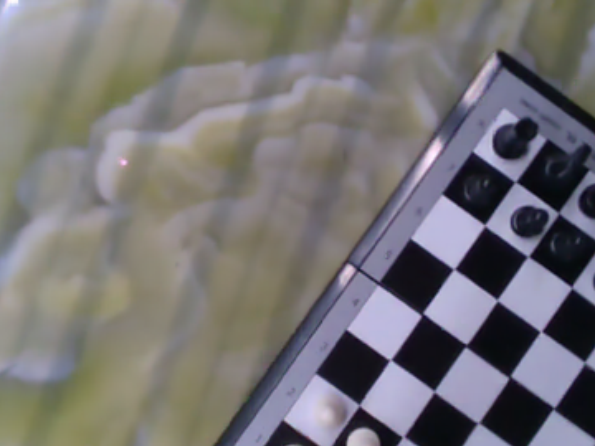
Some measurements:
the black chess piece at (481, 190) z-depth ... 0.310 metres.
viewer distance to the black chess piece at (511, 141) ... 0.302 metres.
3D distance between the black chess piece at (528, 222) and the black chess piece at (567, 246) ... 0.021 metres.
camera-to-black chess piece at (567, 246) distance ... 0.309 metres.
